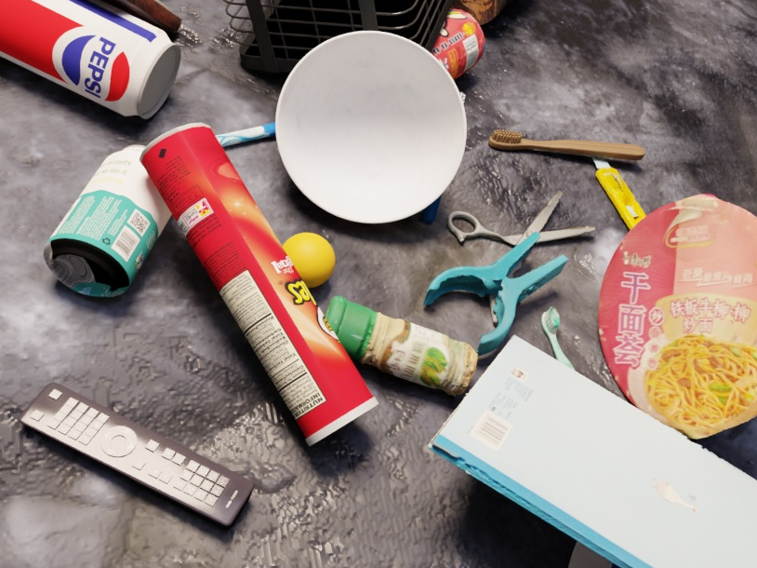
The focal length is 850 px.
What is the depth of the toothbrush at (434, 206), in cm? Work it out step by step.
Opposite edges: (463, 92), (426, 224)
Physical span across the line of sight ≈ 12.2 cm
Span in pixels = √((463 - 426)² + (224 - 92)²) = 137 px
Distance from the camera = focal length × physical span / span in pixels = 850 × 12.2 / 137 = 75.7 cm
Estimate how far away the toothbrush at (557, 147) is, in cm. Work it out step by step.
Opposite edges: (489, 138), (645, 152)
Physical span across the line of sight ≈ 15.2 cm
Span in pixels = √((645 - 489)² + (152 - 138)²) = 157 px
Distance from the camera = focal length × physical span / span in pixels = 850 × 15.2 / 157 = 82.3 cm
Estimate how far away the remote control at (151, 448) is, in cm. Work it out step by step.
Opposite edges: (33, 399), (243, 506)
Physical span across the line of sight ≈ 13.9 cm
Span in pixels = √((243 - 33)² + (506 - 399)²) = 236 px
Distance from the camera = focal length × physical span / span in pixels = 850 × 13.9 / 236 = 50.1 cm
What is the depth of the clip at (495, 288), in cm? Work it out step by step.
Opposite edges: (565, 256), (478, 355)
Physical span across the line of sight ≈ 10.3 cm
Span in pixels = √((565 - 478)² + (355 - 256)²) = 132 px
Distance from the camera = focal length × physical span / span in pixels = 850 × 10.3 / 132 = 66.3 cm
